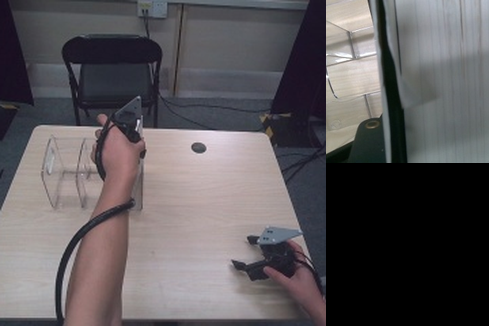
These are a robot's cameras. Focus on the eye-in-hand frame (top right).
depth check: the thick book located at (x=467, y=85) vs the spot at pixel (x=337, y=118), which is farther
Tell me briefly. Answer: It would be the spot at pixel (x=337, y=118).
From this vantage point, how far off is the spot at pixel (x=354, y=152) (centimetres)? A rough figure will do. Tell me briefly. Answer: 6 centimetres from the camera.
please estimate depth for the spot at pixel (x=342, y=20)
(Unit: centimetres) A rough figure will do. Tell me briefly. Answer: 27 centimetres.
Which is farther out, the spot at pixel (x=346, y=131) or the spot at pixel (x=432, y=143)? Tell me briefly. Answer: The spot at pixel (x=346, y=131) is more distant.
Give me the depth of the spot at pixel (x=482, y=130). (Unit: centimetres) A rough figure will do. Tell me briefly. Answer: Roughly 6 centimetres.
the depth at the spot at pixel (x=340, y=101) (centimetres)? A rough figure will do. Tell me briefly. Answer: Roughly 28 centimetres.
